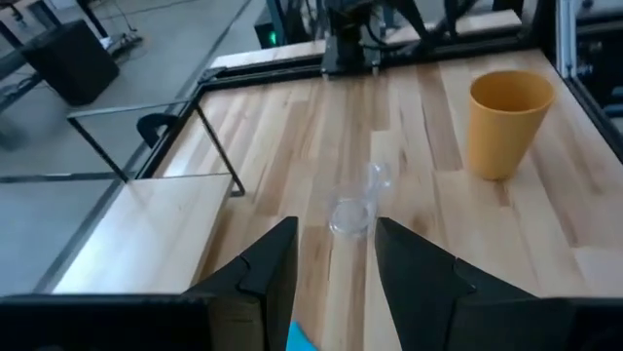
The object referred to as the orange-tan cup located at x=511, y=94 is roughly 0.134 metres long.
